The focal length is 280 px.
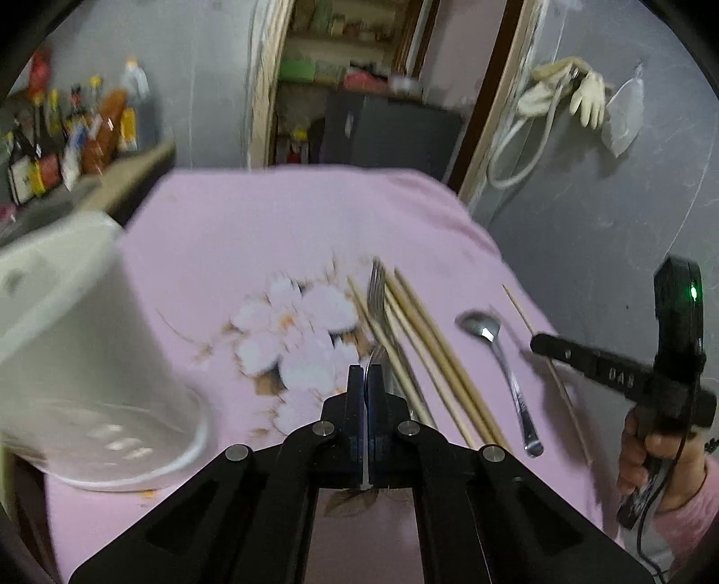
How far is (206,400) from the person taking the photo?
0.480 ft

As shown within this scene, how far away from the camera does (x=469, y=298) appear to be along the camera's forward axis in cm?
26.8

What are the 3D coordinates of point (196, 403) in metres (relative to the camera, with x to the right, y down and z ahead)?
(-0.092, 0.056, 0.126)

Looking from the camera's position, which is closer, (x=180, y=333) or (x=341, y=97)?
(x=180, y=333)

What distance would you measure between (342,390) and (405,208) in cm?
27.7

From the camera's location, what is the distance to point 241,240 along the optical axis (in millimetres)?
257

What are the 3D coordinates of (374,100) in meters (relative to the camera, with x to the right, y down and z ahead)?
(0.052, -0.780, 0.853)

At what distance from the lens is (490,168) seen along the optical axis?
0.752 metres

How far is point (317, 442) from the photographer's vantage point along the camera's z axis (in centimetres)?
7.2

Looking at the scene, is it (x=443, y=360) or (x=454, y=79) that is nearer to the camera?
(x=443, y=360)

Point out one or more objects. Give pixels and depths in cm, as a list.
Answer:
- pink cloth [279, 216]: 29.6 cm

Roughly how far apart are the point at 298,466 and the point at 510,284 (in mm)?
316

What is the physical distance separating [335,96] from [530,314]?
4.452 feet

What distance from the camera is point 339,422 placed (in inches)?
3.33

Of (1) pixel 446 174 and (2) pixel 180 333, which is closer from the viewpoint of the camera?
(2) pixel 180 333

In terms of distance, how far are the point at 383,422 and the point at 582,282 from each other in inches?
32.19

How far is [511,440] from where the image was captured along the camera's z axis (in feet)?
0.540

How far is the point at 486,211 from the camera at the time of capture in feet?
3.011
